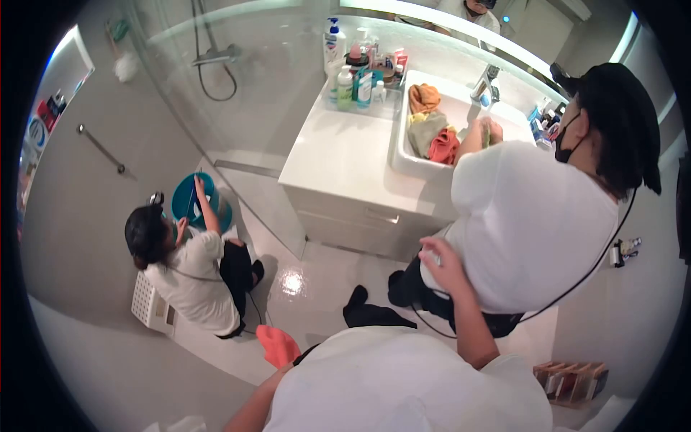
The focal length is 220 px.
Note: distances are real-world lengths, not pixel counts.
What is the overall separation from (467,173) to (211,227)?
1113mm

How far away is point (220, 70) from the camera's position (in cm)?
82.3

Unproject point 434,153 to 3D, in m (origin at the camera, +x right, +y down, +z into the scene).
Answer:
(0.234, -0.163, 0.622)

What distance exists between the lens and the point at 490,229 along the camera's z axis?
28.9cm

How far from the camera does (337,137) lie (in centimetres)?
68.5

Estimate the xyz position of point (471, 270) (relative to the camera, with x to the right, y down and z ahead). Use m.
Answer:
(0.219, 0.120, 0.367)

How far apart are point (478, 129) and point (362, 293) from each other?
40.52 inches

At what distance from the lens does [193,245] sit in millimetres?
684

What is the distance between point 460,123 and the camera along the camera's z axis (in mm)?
779

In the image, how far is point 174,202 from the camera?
104.8cm

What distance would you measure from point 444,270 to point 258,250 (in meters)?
1.250

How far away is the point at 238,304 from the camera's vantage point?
93.5 centimetres

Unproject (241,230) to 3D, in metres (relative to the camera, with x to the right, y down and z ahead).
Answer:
(-0.794, 0.162, 1.378)

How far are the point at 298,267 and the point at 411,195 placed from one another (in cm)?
92.3

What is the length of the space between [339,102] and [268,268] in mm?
1058

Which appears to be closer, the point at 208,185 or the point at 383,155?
the point at 383,155

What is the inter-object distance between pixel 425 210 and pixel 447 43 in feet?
2.136

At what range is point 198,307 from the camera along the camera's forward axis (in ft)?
2.311

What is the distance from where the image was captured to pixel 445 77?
30.01 inches
